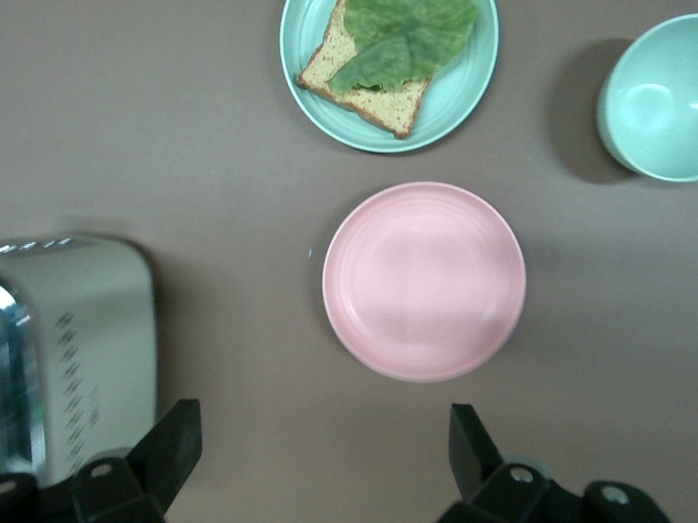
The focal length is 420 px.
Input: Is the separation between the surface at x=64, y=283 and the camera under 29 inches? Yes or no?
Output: Yes
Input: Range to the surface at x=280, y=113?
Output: ~16.6 inches
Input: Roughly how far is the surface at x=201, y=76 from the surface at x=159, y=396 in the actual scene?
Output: ~13.7 inches
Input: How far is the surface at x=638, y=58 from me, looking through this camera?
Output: ~14.7 inches
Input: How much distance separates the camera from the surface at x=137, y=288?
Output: ~16.3 inches
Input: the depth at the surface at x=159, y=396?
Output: ~18.7 inches
